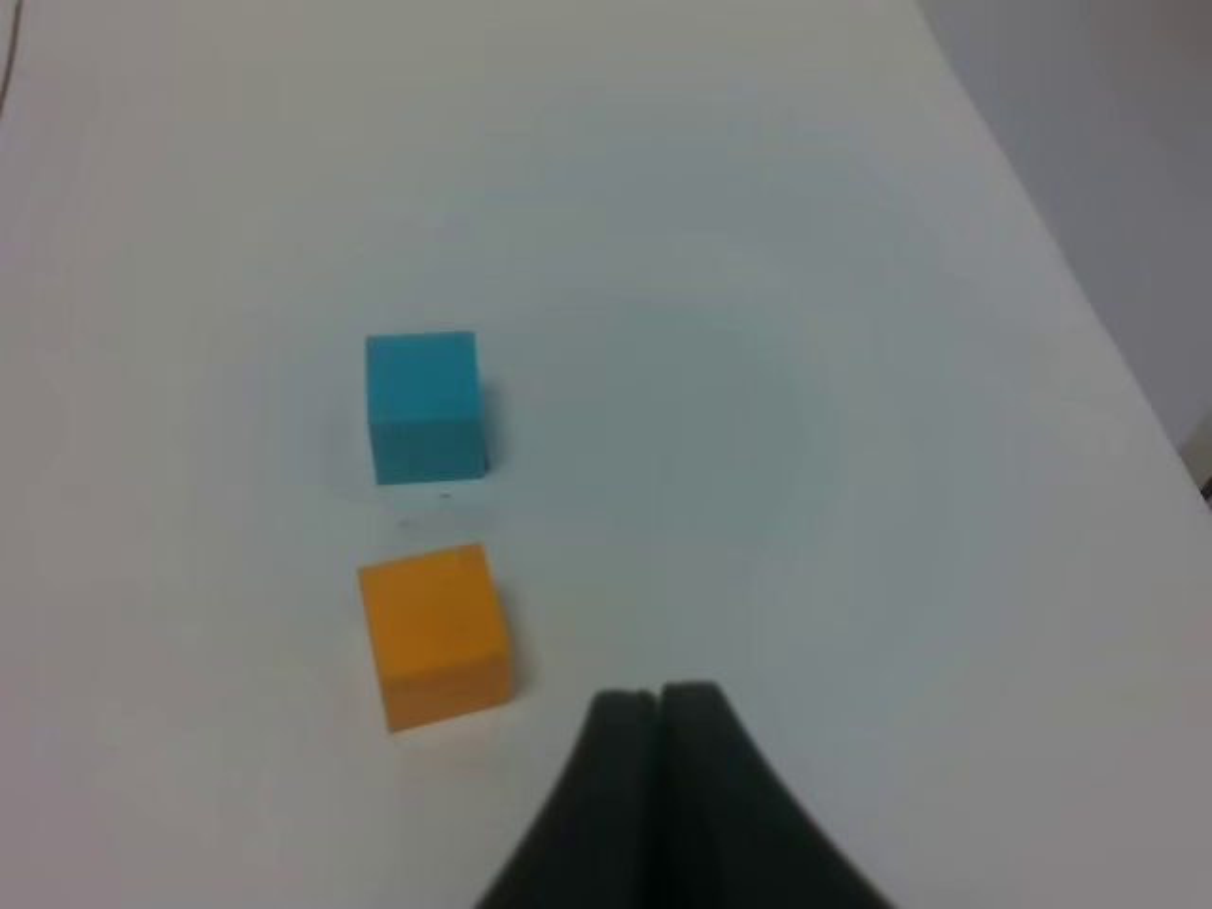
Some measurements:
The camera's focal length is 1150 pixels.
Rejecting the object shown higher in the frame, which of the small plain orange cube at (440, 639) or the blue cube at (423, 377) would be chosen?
the small plain orange cube

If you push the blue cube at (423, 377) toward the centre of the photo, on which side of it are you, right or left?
left

